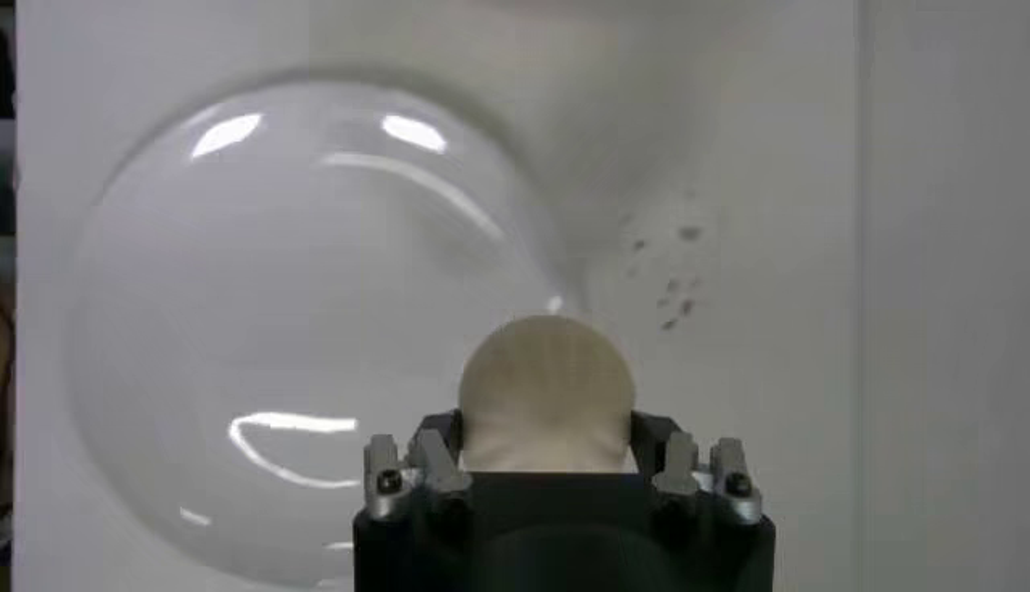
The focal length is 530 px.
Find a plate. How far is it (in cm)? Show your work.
Location: (288, 288)
Edge pixels: (136, 508), (439, 108)
Size in the image = √((439 − 136)² + (508 − 108)²) = 502 px
Real size ≈ 31.7 cm
Depth = focal length × real size / size in the image = 530 × 31.7 / 502 = 33.5 cm
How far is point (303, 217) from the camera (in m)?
0.350
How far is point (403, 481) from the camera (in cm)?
15.3
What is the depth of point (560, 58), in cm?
38.4
